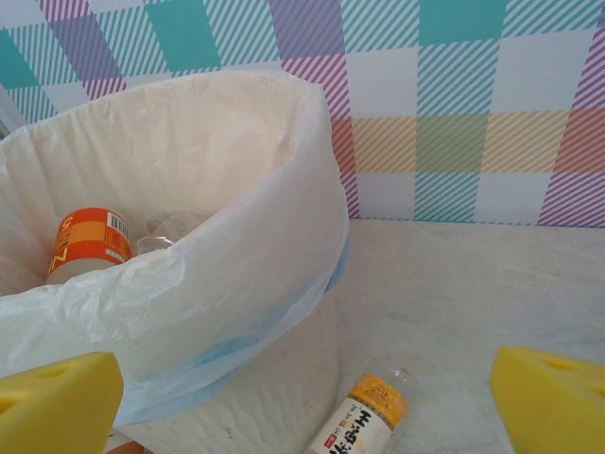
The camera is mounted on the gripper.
Reaching the orange-and-white label @ [360, 427] means the fingers travel 5.0 cm right, 21.6 cm down and 13.7 cm forward.
Straight-line range from the fingertips to the orange label @ [93, 232]: 26.1 cm.
